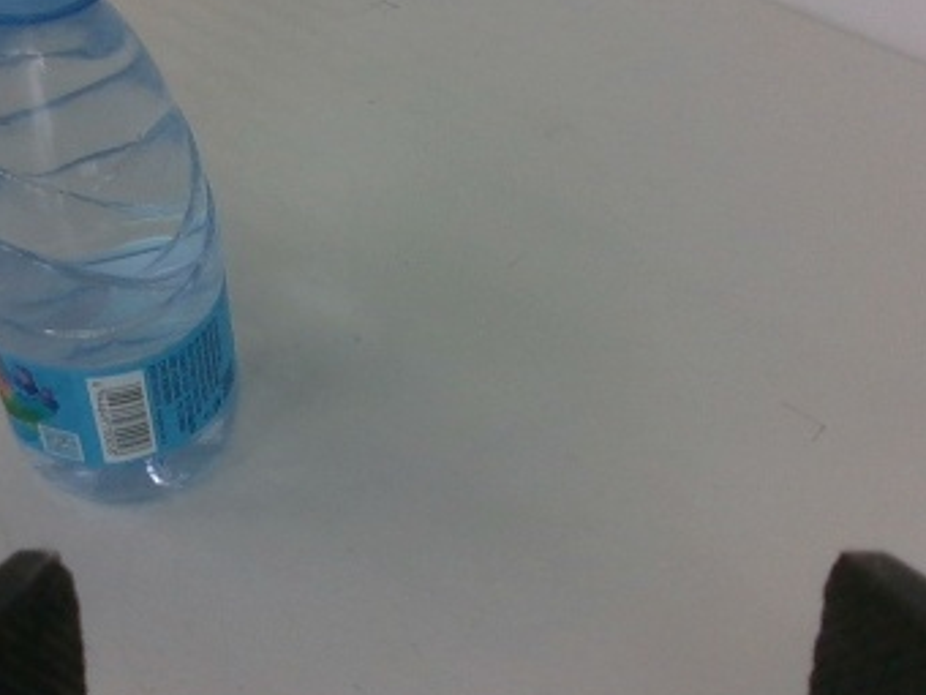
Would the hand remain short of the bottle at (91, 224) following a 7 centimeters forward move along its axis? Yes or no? Yes
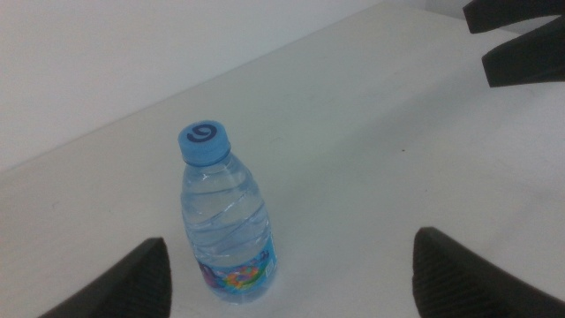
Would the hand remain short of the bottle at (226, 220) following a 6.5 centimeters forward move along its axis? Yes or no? Yes
